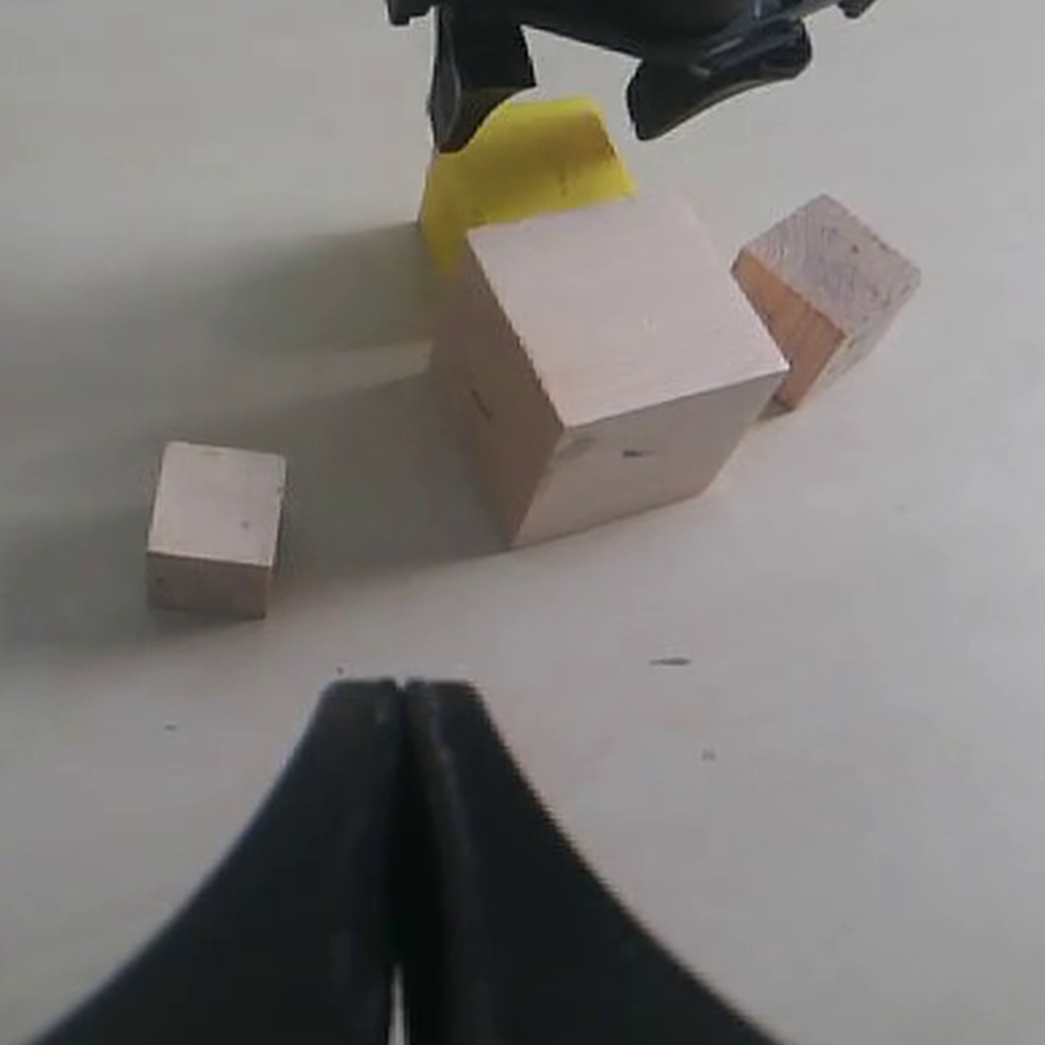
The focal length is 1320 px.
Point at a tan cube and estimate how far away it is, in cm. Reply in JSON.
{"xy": [604, 367], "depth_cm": 40.2}
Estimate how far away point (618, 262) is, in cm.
42.7
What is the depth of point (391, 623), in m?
0.43
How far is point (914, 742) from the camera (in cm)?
43.6
